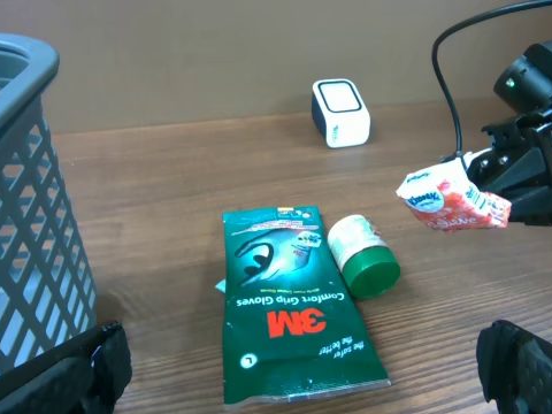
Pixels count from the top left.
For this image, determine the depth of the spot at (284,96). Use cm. 78.2
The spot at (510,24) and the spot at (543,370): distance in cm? 95.3
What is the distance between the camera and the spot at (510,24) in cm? 77.6
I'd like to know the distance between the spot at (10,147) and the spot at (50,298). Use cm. 12.4
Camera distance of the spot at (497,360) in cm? 8.7
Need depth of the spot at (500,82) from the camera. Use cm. 36.6
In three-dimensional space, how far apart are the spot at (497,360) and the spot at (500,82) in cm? 37.2
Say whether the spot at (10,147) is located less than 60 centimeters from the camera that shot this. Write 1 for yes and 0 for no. 1
